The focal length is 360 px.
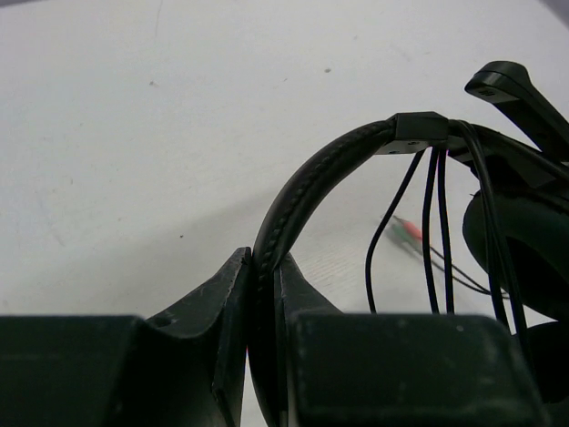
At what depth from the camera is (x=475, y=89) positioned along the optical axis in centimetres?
13.9

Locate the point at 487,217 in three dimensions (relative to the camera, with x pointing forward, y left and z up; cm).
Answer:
(14.0, -7.9, -0.1)

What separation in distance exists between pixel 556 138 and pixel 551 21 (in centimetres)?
59.4

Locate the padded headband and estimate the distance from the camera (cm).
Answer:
(298, 201), 12.8 cm

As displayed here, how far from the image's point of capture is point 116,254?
0.329 meters

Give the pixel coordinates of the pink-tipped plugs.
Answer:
(411,230)

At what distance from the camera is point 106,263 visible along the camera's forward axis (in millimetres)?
324

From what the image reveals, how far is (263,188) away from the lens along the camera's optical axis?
0.379 meters

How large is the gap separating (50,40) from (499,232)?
51.0 centimetres

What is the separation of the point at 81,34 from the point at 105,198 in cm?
23.3

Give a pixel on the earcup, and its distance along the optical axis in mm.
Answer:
(525, 252), 159 mm

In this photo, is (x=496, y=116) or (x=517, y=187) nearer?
(x=517, y=187)

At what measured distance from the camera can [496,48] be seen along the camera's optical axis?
0.527 metres

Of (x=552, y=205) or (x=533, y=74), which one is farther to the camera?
(x=533, y=74)

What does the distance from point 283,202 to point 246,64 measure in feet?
1.214

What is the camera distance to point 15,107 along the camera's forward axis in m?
0.378

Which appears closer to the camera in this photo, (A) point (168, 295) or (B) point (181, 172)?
(A) point (168, 295)

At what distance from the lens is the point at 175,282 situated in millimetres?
325

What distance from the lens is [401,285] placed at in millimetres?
354

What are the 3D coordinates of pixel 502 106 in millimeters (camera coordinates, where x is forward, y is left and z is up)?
(145, -87, 43)
